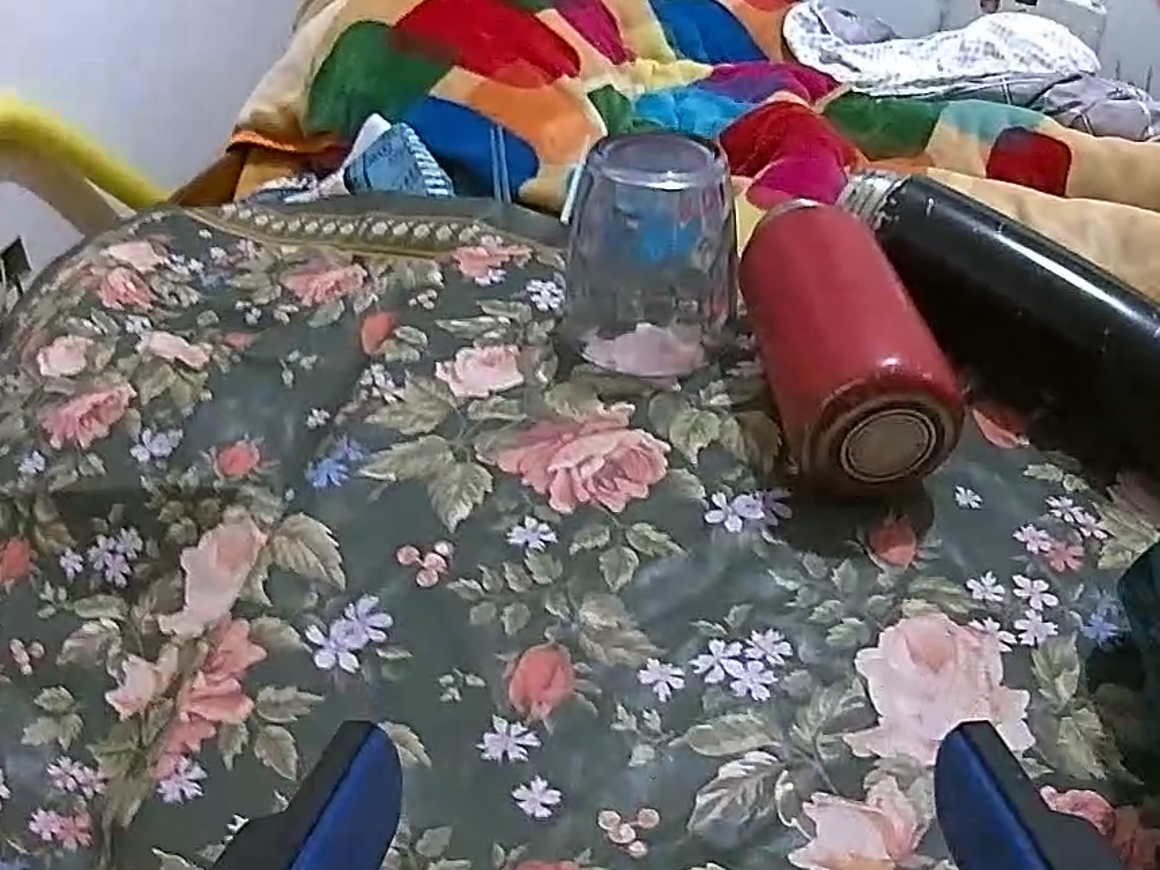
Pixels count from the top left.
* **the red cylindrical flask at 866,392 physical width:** 56 millimetres
